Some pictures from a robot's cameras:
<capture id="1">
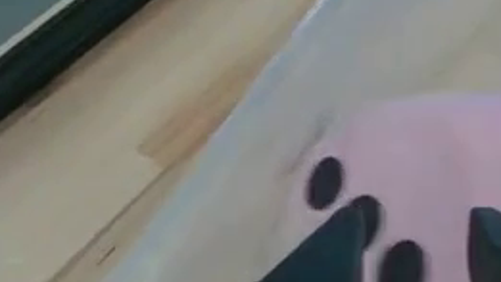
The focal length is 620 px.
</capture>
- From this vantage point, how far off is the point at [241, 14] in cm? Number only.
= 39.3
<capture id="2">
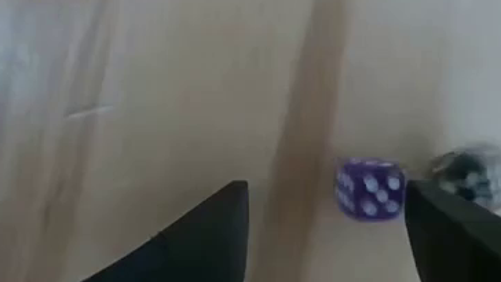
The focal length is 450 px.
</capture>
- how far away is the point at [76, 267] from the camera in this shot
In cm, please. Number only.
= 11.0
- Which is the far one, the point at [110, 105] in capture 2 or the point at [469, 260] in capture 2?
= point at [110, 105] in capture 2
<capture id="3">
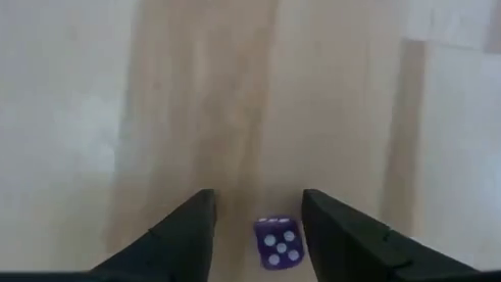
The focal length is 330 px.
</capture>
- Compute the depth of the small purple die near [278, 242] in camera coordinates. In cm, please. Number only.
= 10.4
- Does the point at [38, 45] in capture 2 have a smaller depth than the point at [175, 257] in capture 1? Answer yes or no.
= Yes.
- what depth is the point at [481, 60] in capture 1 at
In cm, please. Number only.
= 35.1
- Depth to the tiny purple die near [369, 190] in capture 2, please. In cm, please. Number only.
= 10.7
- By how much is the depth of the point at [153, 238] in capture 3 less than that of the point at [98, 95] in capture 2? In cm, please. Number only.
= 3.5
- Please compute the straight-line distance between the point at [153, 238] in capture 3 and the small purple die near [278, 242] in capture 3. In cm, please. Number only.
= 4.7
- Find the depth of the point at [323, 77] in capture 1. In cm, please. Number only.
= 36.2
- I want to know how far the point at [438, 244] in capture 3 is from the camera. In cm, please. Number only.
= 11.6
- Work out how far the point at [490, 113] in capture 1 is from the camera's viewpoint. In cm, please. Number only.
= 16.0
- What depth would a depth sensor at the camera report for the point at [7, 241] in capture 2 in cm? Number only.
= 10.7
